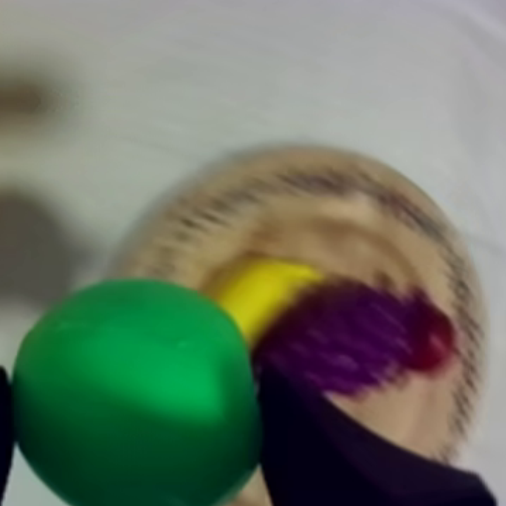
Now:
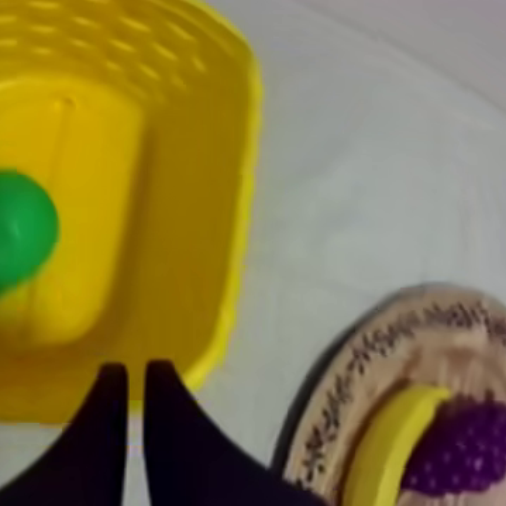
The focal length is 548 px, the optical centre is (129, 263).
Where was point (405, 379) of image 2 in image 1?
[254, 253]
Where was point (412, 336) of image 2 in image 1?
[260, 203]
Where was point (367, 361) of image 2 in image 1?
[199, 231]
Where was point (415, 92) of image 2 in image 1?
out of view
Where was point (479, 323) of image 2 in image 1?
[358, 190]
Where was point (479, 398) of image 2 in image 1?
[366, 281]
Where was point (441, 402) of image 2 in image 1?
[307, 282]
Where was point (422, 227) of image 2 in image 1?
[282, 84]
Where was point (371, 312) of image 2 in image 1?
[208, 176]
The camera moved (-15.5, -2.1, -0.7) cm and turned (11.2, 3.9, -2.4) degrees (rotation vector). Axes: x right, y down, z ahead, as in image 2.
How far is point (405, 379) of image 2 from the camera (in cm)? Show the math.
Match in image 1: (254, 253)
Lens distortion: too large to triangulate
Estimated depth ~ 37.8 cm
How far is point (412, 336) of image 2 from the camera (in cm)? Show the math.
Match in image 1: (260, 203)
Lens distortion: too large to triangulate
Estimated depth ~ 38.2 cm
